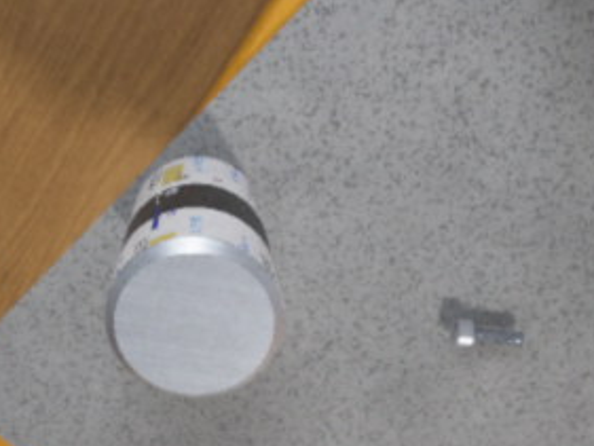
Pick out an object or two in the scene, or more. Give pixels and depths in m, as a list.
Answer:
- can (195, 282): 0.239 m
- bolt (483, 335): 0.390 m

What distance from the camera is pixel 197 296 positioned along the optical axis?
241mm

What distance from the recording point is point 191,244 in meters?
0.237

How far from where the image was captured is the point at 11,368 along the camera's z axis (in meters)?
0.374

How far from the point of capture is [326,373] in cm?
40.0

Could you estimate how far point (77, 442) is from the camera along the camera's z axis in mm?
396
